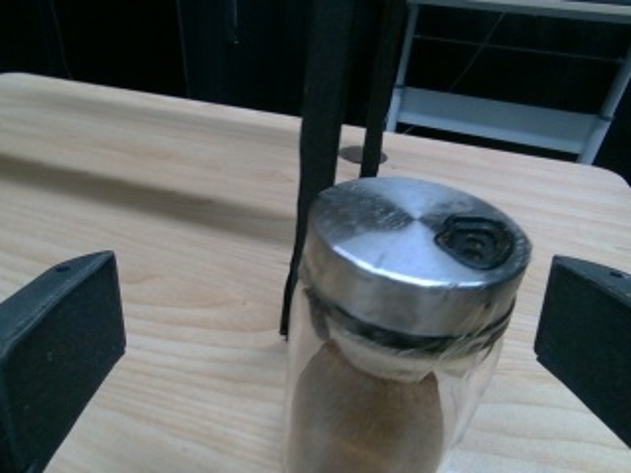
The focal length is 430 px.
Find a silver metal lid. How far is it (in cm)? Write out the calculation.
Location: (417, 259)
Opposite edges: (307, 236), (522, 279)
Apparent span = √((522 − 307)² + (279 − 236)²) = 219 px
Real span ≈ 4.9 cm
Distance from the camera = focal length × real span ÷ apparent span = 430 × 4.9 ÷ 219 = 9.6 cm
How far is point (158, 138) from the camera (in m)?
0.432
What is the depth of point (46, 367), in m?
0.066
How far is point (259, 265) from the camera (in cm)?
26.5
